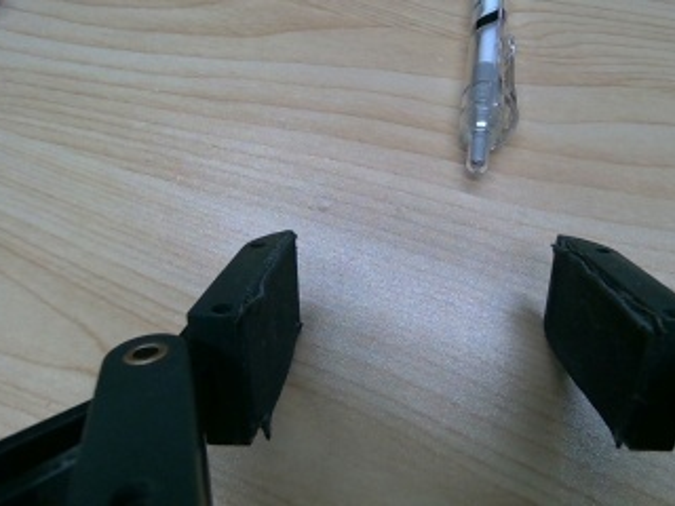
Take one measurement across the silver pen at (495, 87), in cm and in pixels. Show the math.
True span ≈ 1.4 cm
Edges: (467, 87), (513, 87)
Apparent span = 513 - 467 = 46 px
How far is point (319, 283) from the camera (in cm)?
11.2
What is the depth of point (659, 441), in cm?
7.0
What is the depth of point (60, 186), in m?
0.126
